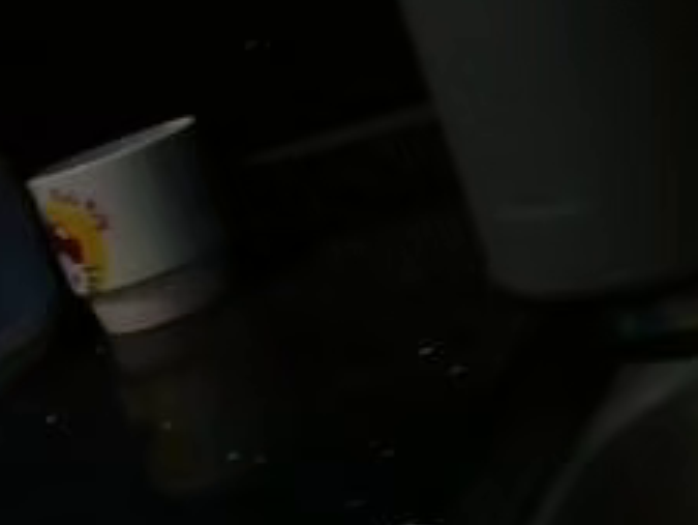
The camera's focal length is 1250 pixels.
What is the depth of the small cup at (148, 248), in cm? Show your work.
Physical size ≈ 8.3 cm
Edge pixels: (108, 146), (175, 317)
Size in pixels = √((175 − 108)² + (317 − 146)²) = 184 px
Depth = focal length × physical size / size in pixels = 1250 × 8.3 / 184 = 56.4 cm
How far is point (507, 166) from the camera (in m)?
0.41
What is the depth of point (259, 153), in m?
0.61
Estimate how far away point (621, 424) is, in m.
0.39
